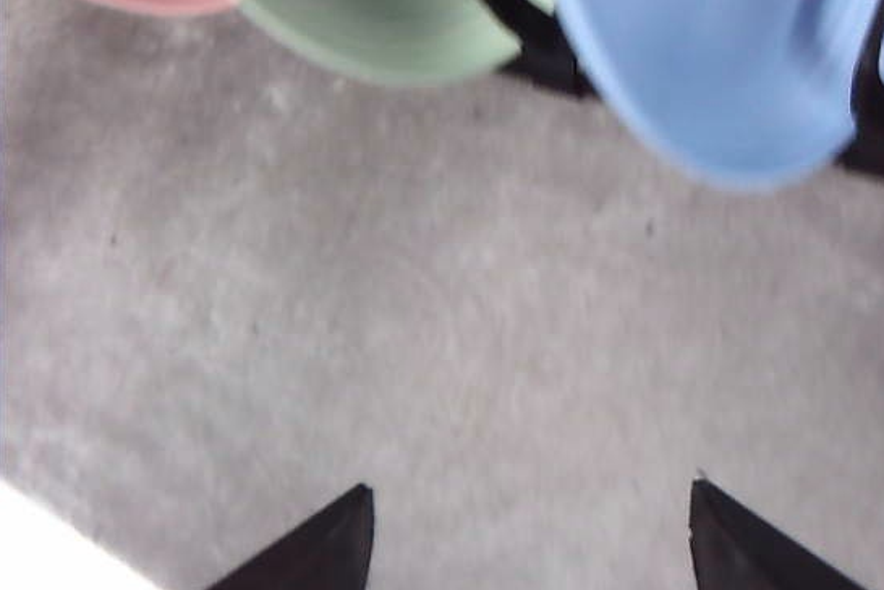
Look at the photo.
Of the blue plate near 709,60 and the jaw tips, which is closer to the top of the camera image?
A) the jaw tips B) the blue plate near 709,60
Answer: B
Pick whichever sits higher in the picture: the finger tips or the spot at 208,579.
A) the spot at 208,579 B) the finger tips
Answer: B
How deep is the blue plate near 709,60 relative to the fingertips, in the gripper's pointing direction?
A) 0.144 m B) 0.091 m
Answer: A
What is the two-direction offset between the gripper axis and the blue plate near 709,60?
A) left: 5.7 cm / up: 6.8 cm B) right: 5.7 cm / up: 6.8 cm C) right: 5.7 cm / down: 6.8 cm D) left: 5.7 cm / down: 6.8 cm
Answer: B
